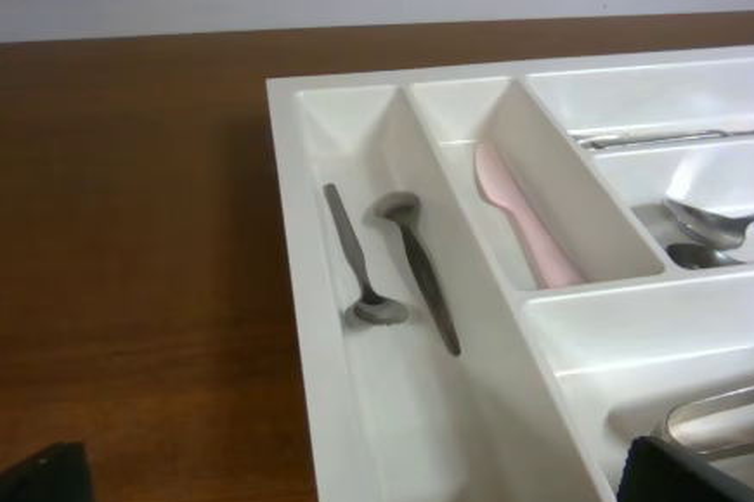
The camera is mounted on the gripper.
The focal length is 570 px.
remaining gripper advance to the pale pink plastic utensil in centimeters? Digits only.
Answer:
21.8
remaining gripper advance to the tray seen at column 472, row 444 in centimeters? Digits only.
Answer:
11.9
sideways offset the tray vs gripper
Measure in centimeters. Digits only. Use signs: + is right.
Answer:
+5.0
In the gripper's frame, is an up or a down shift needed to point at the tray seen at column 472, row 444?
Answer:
down
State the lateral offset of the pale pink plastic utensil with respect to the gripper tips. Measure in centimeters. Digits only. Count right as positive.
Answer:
+11.3
